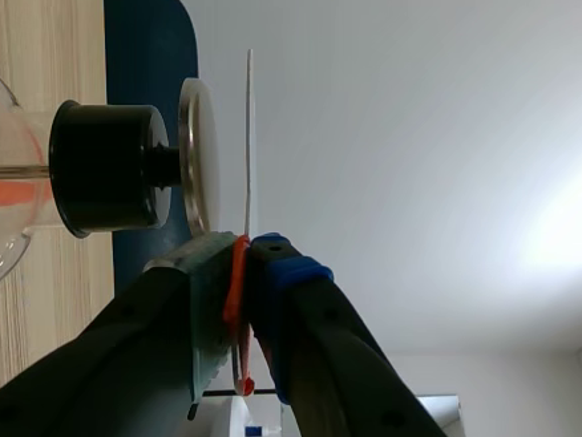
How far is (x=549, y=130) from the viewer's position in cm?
133.0

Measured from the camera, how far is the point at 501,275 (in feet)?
6.480

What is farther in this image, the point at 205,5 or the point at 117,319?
the point at 205,5

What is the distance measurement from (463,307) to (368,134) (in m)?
1.181

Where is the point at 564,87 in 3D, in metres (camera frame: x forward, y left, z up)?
(1.208, -0.636, 0.306)

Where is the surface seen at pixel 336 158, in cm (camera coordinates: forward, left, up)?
(141.4, -12.4, 16.1)

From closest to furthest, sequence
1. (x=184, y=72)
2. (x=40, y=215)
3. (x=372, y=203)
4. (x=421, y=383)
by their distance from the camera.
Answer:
(x=40, y=215)
(x=184, y=72)
(x=372, y=203)
(x=421, y=383)

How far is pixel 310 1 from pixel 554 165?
0.860 metres

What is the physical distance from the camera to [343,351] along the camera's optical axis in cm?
7.9

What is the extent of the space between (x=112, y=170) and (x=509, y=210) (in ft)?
5.421

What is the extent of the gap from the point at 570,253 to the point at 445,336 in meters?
0.829

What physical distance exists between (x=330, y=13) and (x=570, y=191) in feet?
3.167

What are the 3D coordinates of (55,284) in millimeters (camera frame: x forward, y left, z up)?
(404, 185, -52)

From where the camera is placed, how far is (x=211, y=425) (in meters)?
2.268

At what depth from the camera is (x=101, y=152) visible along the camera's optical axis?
0.138 metres

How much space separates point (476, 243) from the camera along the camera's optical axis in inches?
69.98

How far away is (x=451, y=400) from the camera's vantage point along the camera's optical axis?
258.2cm

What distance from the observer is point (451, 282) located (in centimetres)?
201.4

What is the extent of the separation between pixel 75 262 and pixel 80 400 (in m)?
0.412

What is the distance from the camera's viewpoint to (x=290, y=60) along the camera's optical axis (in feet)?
3.742

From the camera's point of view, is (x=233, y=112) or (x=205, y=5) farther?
(x=233, y=112)

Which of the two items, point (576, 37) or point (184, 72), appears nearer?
point (184, 72)

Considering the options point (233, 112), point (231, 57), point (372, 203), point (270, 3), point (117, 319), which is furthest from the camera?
point (372, 203)
